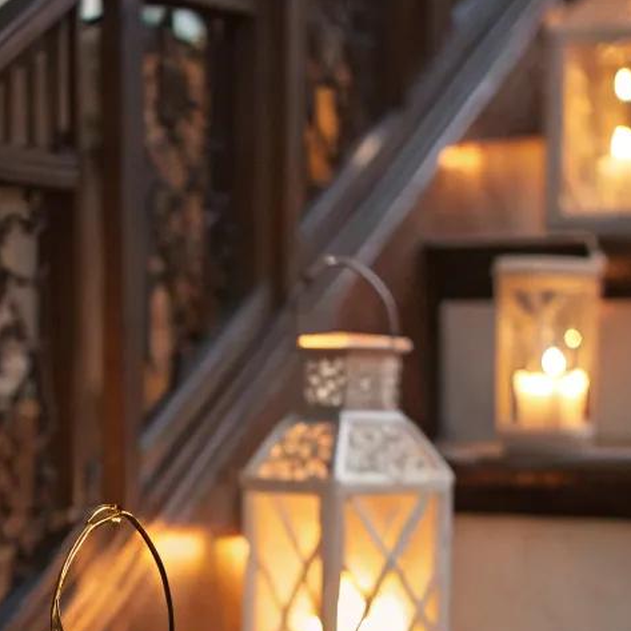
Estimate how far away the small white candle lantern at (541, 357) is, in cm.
256.2
